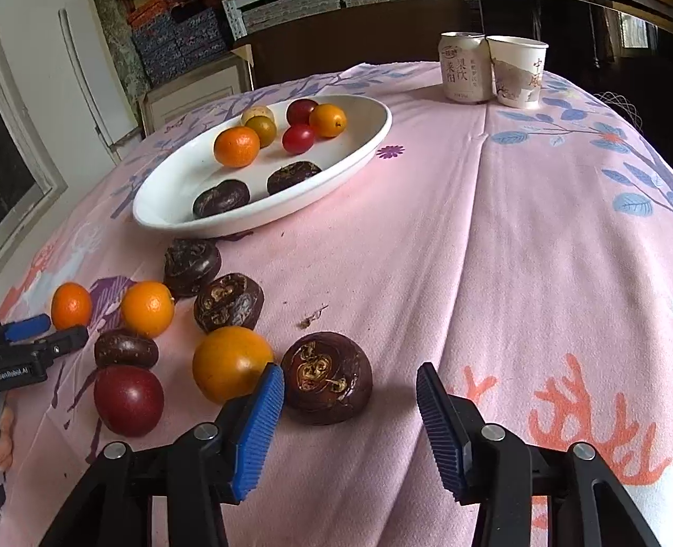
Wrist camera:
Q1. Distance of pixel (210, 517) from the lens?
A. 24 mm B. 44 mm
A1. B

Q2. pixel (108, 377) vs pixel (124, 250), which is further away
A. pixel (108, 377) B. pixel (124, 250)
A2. B

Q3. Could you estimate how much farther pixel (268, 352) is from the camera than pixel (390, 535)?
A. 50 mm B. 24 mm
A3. A

